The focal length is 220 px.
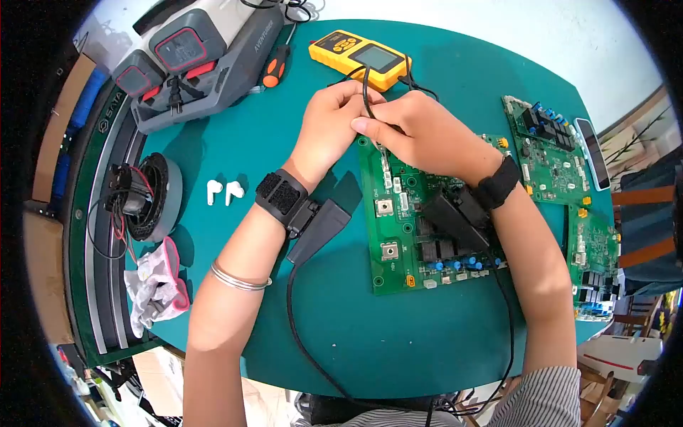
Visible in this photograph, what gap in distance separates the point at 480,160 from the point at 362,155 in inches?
4.96

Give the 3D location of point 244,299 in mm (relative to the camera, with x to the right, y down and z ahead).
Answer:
(-107, 79, 177)

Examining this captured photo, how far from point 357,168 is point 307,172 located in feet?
0.238

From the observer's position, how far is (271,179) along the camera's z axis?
6.45 inches

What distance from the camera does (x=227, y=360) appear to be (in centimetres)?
15.2

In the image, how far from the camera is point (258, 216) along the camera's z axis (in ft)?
0.572

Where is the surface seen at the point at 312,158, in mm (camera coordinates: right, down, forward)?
(-37, -49, 176)

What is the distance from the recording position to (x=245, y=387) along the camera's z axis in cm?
51.6

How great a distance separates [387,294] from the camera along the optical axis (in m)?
0.215

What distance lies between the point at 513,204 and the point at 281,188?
20.6 centimetres

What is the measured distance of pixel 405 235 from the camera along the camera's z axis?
22.3 centimetres

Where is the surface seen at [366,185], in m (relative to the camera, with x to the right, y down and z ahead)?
(0.010, -0.033, 0.230)

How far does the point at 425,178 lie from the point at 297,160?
137 millimetres

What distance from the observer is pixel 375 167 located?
233 millimetres

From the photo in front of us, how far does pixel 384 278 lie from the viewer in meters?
0.217

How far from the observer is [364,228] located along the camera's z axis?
22.5cm

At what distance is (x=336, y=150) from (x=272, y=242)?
0.330 ft
